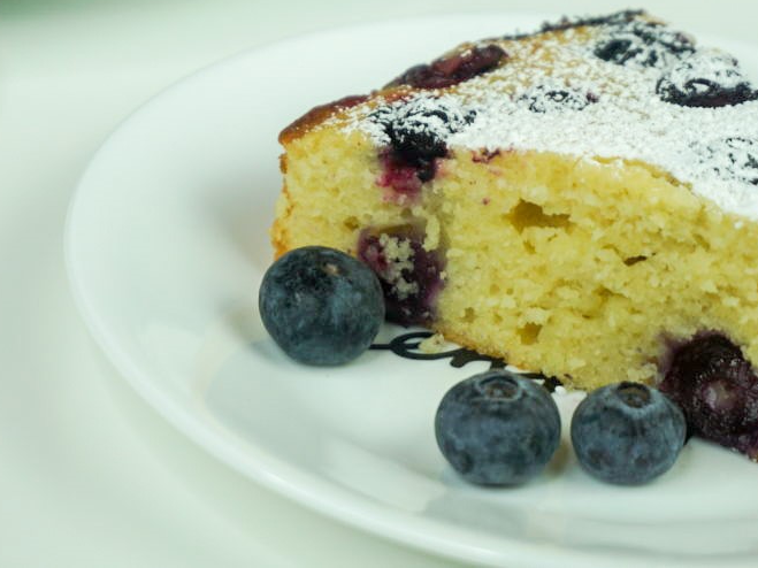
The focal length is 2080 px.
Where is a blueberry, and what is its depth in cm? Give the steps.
Location: (320, 306)
Opposite edges: (262, 277), (375, 332)
Size in the image = sqrt((375 - 262)^2 + (332 - 277)^2) = 126 px
Physical size: about 1.7 cm
Distance = focal length * physical size / size in the image = 2080 * 1.7 / 126 = 28.1 cm
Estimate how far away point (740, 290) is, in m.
0.279
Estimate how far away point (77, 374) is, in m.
0.291
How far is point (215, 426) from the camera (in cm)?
25.7
